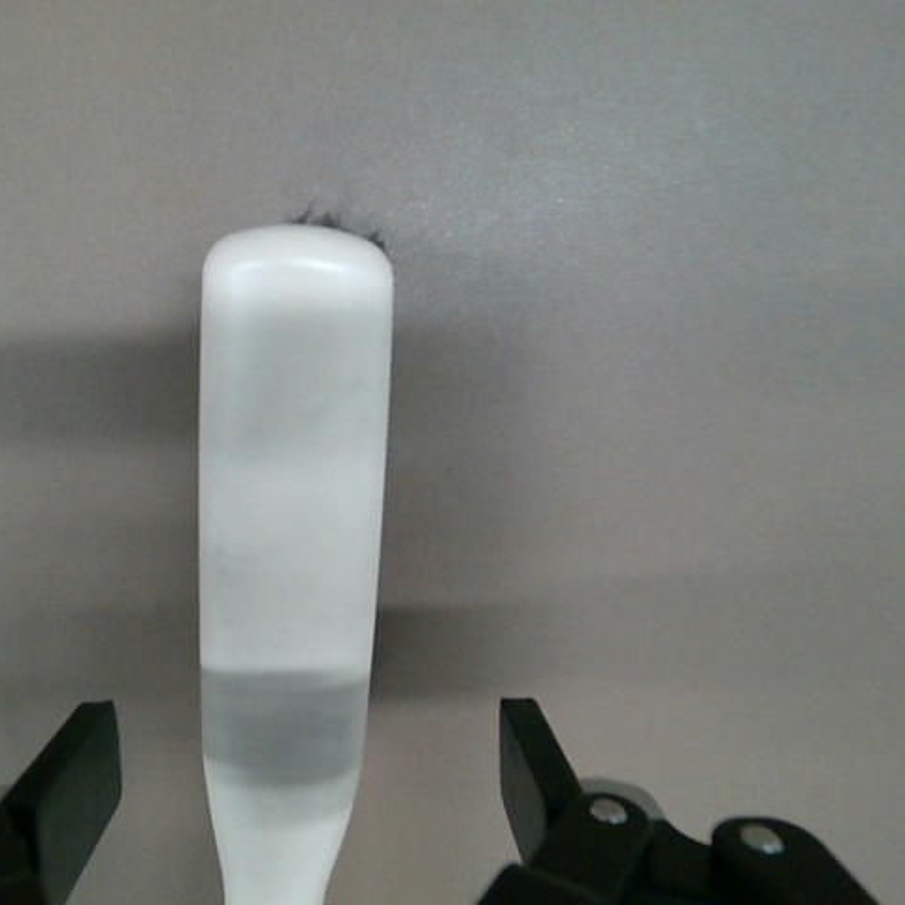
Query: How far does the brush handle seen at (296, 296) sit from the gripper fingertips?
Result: 9.3 cm.
